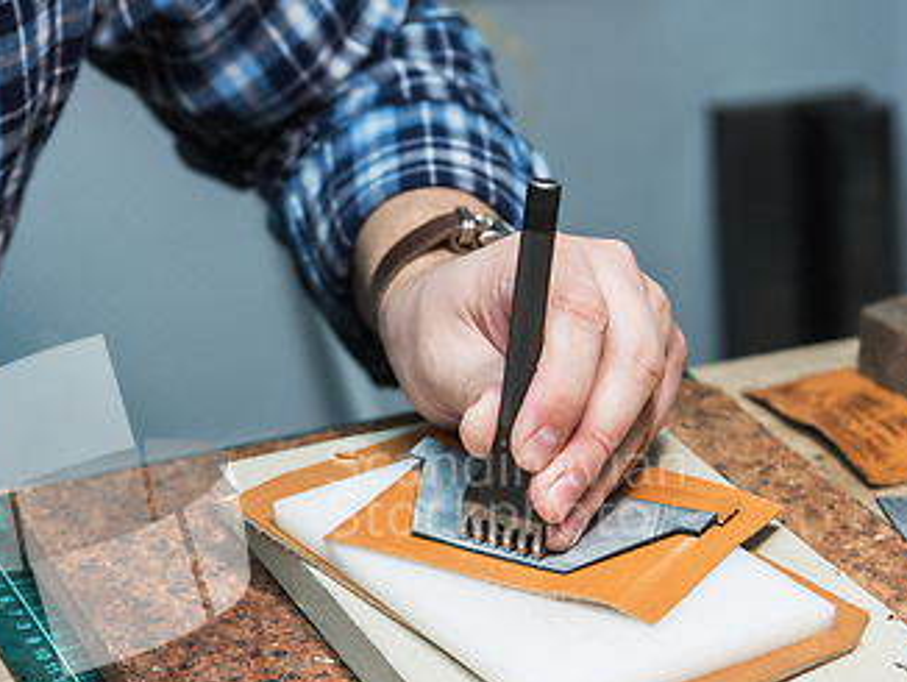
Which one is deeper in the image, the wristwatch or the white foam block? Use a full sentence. Between the wristwatch and the white foam block, the one that lies farther from the camera is the wristwatch.
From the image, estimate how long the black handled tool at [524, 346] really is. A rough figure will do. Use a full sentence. A ruler laid along the black handled tool at [524, 346] would read about 12 cm.
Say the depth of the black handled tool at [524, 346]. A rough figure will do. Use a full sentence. From where the picture was taken, the black handled tool at [524, 346] is about 60 cm away.
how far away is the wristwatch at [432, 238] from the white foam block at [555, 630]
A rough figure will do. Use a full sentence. Taking depth into account, the white foam block at [555, 630] and the wristwatch at [432, 238] are 22 cm apart.
